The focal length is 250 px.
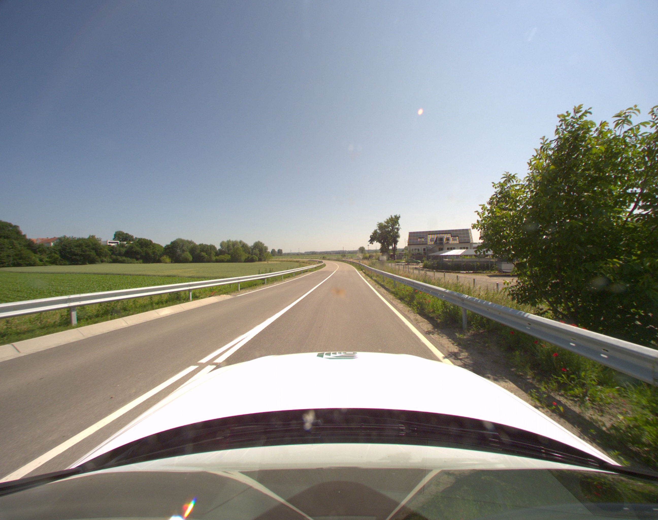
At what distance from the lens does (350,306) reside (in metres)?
8.08

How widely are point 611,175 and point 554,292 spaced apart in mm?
2708

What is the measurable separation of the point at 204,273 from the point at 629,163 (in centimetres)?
6179

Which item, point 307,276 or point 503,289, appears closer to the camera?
point 503,289

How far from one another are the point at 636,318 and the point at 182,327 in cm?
928

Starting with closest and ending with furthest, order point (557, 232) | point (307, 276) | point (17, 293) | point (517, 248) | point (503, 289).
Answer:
1. point (557, 232)
2. point (517, 248)
3. point (503, 289)
4. point (307, 276)
5. point (17, 293)

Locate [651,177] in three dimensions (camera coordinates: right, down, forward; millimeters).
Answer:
(5911, -1497, 4581)

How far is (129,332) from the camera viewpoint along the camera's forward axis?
5.72m

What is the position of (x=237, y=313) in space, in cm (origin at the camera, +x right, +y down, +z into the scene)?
(-288, 163, 742)

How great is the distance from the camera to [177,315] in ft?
24.4

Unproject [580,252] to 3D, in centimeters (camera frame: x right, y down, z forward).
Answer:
(464, -11, 463)

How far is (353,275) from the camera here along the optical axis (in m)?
24.4

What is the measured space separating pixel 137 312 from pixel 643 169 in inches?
498

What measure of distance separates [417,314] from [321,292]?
5501 millimetres

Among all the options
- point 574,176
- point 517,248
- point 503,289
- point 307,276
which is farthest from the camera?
point 307,276

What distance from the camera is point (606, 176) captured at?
4779 millimetres

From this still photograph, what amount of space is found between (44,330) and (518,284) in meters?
12.2

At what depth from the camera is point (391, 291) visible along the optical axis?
11.6 meters

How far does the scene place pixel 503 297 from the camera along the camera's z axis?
26.3ft

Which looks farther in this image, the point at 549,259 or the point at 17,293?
the point at 17,293

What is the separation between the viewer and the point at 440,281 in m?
12.6

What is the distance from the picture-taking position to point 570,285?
499 centimetres

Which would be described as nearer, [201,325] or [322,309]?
[201,325]
